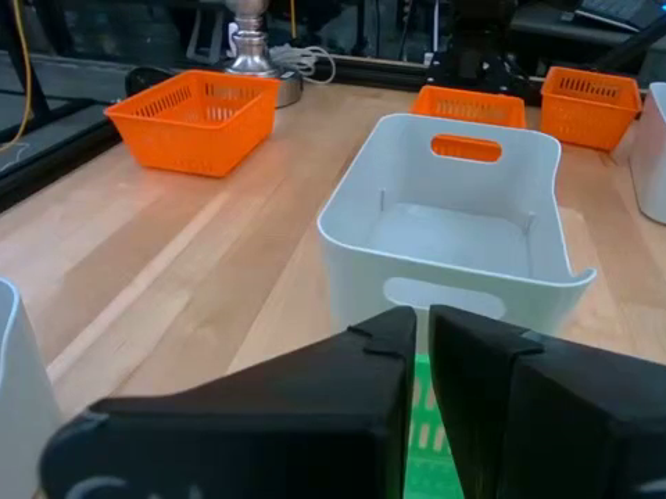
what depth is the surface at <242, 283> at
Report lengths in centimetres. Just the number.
31.7
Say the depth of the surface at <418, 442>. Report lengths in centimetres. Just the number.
18.4
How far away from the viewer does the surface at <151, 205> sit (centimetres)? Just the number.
40.4
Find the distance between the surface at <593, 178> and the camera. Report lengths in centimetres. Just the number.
46.3
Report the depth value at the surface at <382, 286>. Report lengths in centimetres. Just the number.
23.3
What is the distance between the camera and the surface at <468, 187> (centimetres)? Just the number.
37.6
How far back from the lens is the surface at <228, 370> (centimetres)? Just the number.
25.5
